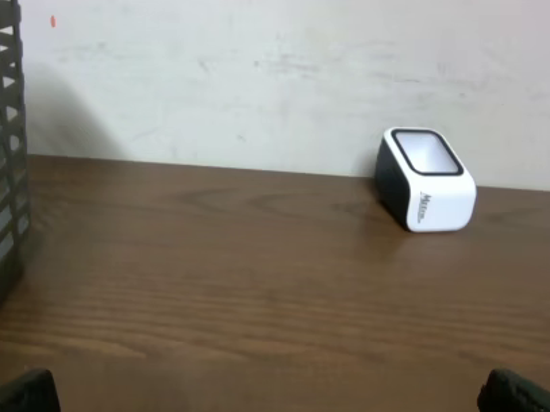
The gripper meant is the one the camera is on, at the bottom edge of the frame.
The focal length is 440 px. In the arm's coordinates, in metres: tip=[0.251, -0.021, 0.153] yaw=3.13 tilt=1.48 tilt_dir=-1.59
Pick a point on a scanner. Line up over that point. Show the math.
Scanner: pixel (426, 180)
Where the gripper would land: below the image
Gap right in the image ≈ 0.187 m
Gap up in the image ≈ 0.384 m
Image right, in the arm's axes = (cos(yaw), sin(yaw)) = (cos(3.13), sin(3.13)) = (-1.000, 0.012)
Image up, in the arm's axes = (-sin(yaw), cos(yaw)) = (-0.012, -1.000)
Move = gap right × image right + gap up × image up = 0.187 × (-1.000, 0.012) + 0.384 × (-0.012, -1.000) = (-0.192, -0.382) m
New position = tip + move = (0.251, -0.021) + (-0.192, -0.382) = (0.059, -0.403) m
Distance to move = √((-0.192)² + (-0.382)²) = 0.428 m
Already lined up (within 0.02 m)? 0.428 ≥ 0.02, so no
